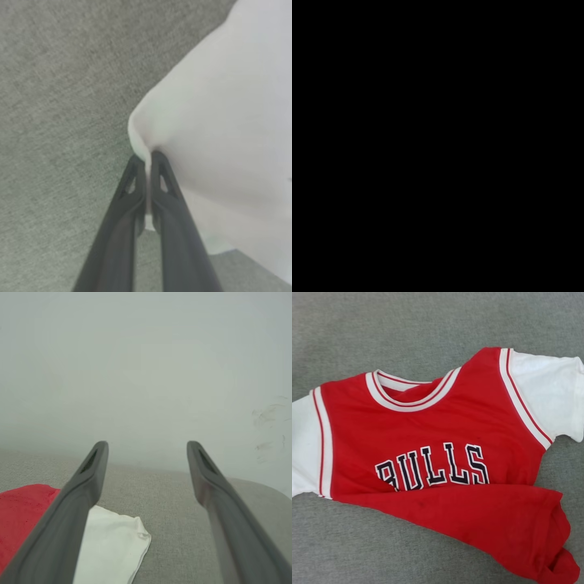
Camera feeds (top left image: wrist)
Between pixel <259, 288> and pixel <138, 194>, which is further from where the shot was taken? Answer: Pixel <259, 288>
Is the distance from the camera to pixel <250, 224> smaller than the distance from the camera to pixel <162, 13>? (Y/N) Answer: N
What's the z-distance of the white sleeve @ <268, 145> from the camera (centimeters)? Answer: 9.7 cm
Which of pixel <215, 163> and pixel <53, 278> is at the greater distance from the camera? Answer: Pixel <53, 278>
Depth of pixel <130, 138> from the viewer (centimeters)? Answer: 10.0 cm
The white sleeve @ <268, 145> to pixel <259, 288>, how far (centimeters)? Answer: 7.1 cm
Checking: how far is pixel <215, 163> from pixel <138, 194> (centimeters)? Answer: 3.8 cm
